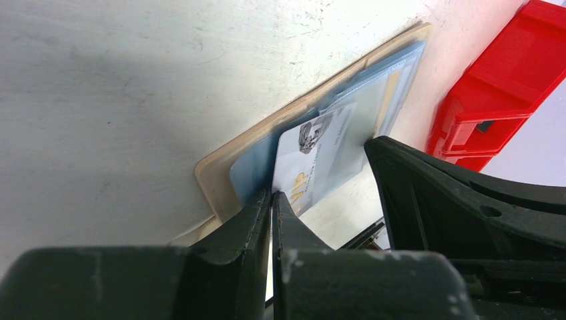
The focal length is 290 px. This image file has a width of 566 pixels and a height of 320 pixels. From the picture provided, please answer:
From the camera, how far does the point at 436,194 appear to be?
0.541 ft

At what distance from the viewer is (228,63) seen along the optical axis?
0.092 metres

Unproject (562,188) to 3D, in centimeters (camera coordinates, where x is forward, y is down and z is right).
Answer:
(15.0, 1.3, 14.8)

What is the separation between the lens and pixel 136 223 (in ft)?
0.350

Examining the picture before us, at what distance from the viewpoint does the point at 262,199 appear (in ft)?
0.416

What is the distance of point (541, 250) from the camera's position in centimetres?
12.9

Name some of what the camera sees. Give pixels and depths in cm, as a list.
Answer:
- red tray (494, 100): 30.5 cm

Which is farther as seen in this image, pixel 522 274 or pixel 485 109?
pixel 485 109

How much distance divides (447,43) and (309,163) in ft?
0.540

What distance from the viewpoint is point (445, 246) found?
0.168 meters

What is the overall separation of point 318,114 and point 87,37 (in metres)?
0.101

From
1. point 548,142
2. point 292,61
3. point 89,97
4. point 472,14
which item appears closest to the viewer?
point 89,97

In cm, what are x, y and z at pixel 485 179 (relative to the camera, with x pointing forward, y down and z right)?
(16.4, 0.9, 11.7)

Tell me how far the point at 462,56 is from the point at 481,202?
0.199m

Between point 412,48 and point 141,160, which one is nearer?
point 141,160

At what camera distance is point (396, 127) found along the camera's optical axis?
0.270 m

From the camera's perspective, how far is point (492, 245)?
0.144 metres

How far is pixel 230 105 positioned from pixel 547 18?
15.55 inches
